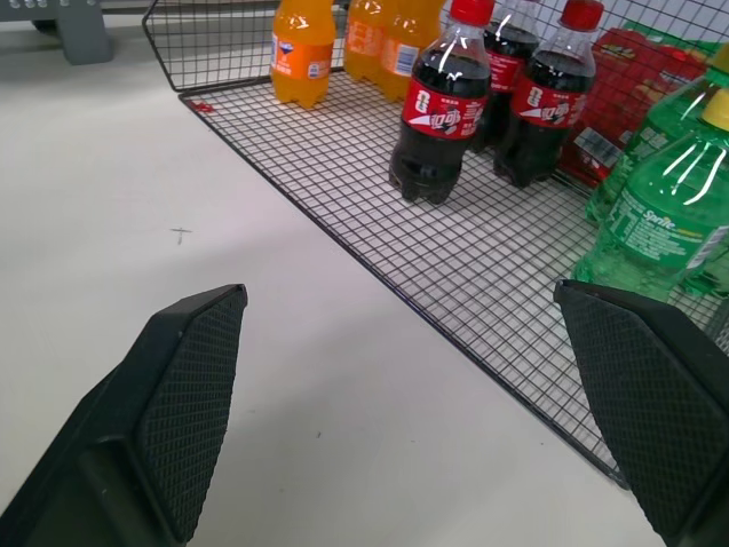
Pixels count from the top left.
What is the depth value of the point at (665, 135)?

It's about 0.342 m away.

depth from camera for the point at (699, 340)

0.069 m, roughly.

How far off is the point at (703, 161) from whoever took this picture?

Close to 0.253 m.

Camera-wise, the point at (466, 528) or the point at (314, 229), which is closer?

Pretty sure it's the point at (466, 528).

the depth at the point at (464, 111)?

0.347 m, roughly.

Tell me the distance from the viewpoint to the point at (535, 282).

Close to 0.347 m.

